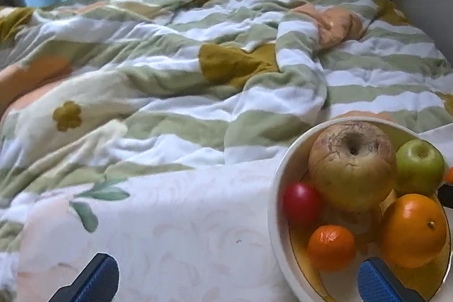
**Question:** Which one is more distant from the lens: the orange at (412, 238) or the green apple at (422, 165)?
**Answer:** the green apple

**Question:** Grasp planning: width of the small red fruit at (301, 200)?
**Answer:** 31 mm

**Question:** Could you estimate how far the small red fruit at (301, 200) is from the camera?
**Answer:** 207 mm

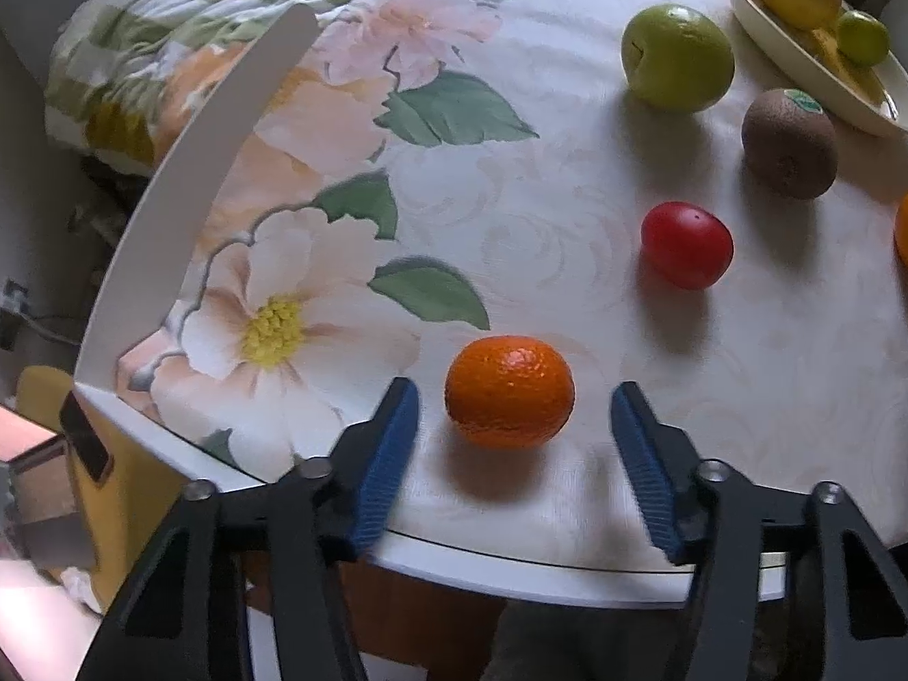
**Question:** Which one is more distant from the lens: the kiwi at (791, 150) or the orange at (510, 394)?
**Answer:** the kiwi

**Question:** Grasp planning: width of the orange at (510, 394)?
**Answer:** 34 mm

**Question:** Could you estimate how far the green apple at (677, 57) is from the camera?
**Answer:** 149 mm

